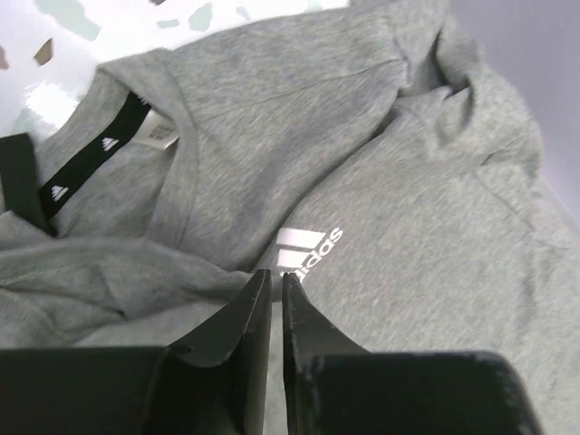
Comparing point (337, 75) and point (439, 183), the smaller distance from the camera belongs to point (337, 75).
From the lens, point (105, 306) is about 17.2 centimetres away.
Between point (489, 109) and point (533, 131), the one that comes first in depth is point (489, 109).
